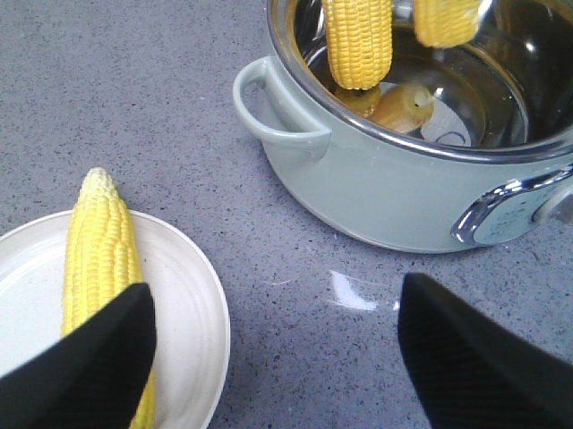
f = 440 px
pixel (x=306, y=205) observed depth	13.0 inches
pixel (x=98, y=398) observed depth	3.3 inches
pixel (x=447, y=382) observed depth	3.7 inches
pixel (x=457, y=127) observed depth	15.1 inches
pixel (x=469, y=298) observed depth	13.1 inches
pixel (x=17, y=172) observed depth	14.7 inches
